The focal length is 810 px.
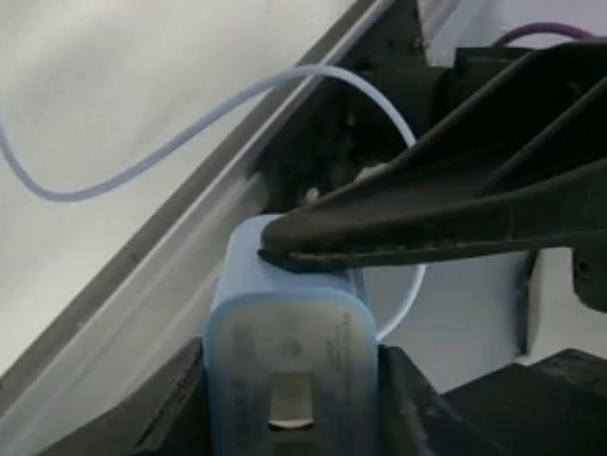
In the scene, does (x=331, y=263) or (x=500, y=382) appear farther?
(x=500, y=382)

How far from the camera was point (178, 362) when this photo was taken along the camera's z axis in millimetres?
130

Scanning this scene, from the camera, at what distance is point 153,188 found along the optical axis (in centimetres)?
37.7

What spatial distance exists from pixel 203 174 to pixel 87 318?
0.096 meters

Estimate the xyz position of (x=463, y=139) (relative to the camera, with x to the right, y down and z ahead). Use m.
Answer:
(0.031, -0.017, 0.157)

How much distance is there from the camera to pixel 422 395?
112mm

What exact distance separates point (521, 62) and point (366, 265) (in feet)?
0.209

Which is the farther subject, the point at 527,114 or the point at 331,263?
the point at 527,114

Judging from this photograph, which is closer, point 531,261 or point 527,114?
point 527,114

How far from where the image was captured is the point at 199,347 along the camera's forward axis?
0.138 metres

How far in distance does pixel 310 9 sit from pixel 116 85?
161 millimetres

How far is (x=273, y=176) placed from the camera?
1.471 ft

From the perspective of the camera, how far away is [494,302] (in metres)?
0.864

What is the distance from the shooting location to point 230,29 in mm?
408

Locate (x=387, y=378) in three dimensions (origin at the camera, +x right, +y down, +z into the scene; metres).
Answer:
(0.013, 0.023, 0.124)

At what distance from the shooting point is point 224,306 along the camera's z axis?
124 millimetres

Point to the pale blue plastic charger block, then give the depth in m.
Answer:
(294, 331), 0.124 m

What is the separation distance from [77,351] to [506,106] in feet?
0.803
